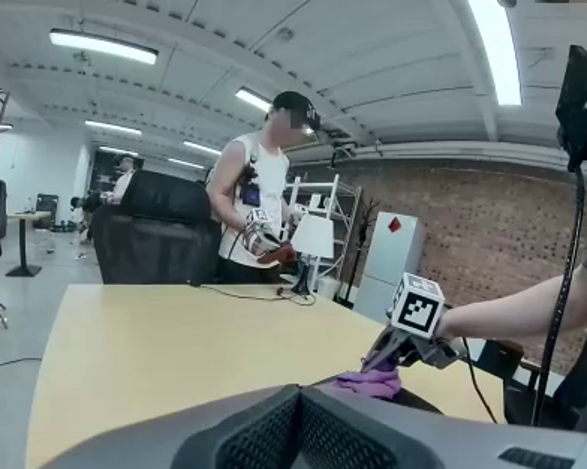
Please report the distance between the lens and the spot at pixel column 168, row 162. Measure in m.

Close to 5.190 m.

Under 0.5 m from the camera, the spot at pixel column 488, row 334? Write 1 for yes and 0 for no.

1

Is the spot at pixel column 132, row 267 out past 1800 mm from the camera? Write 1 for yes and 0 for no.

0

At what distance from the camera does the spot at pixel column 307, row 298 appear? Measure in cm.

About 98.1 cm.

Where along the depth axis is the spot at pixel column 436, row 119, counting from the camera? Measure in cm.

About 264.3 cm.

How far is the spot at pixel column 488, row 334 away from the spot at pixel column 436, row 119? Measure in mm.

Close to 3329 mm.

